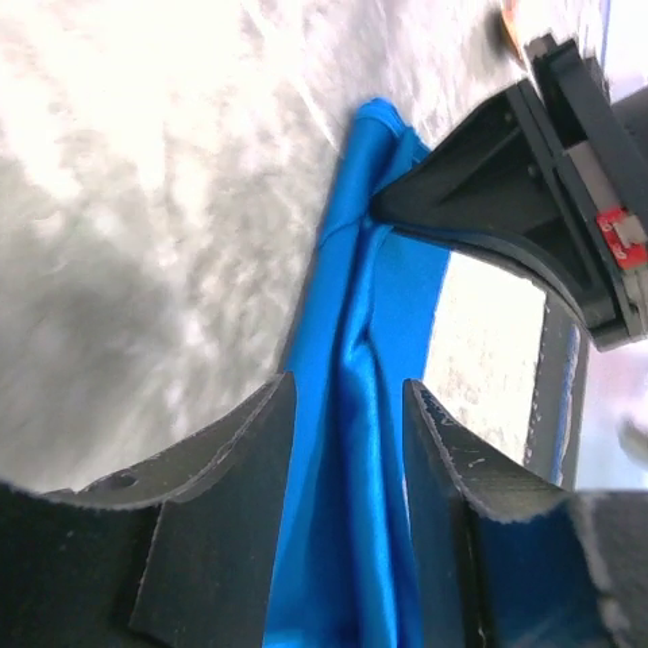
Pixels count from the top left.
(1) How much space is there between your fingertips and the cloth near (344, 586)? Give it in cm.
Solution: 11.1
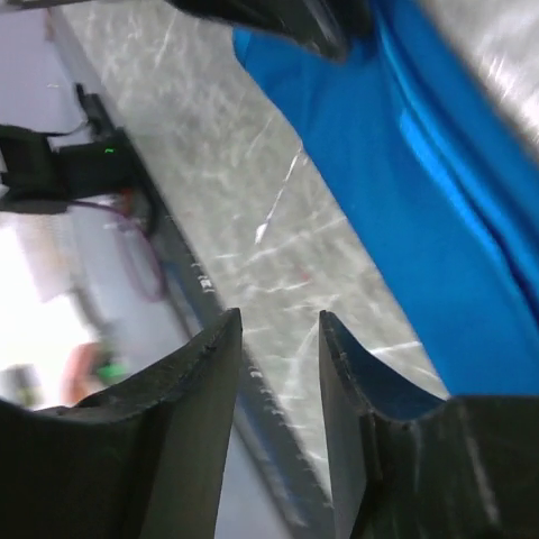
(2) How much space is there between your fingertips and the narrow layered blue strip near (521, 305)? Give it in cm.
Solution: 9.1
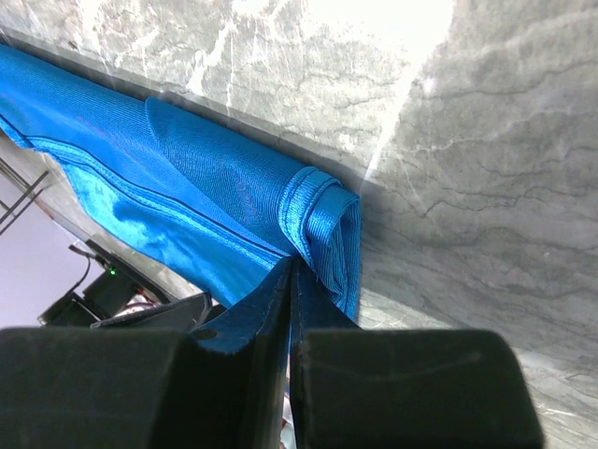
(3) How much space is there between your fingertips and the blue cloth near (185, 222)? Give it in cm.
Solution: 7.0
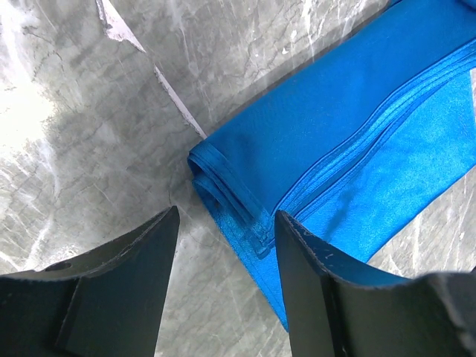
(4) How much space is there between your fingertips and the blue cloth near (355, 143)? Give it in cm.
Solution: 10.9
